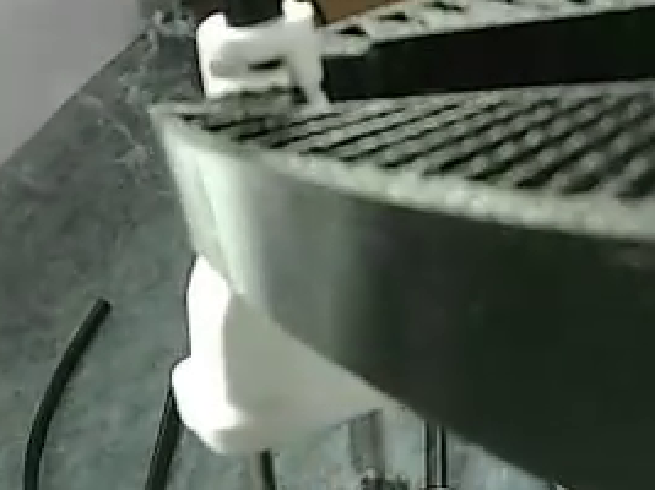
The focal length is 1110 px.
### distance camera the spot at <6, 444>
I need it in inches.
Depth: 14.1 in.

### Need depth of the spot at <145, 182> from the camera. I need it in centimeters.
Close to 41.6 cm.

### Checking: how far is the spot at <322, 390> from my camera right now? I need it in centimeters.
About 10.7 cm.

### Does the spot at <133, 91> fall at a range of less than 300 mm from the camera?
no

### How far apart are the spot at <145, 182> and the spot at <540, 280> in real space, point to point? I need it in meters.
Just about 0.370 m.

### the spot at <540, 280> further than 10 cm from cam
no

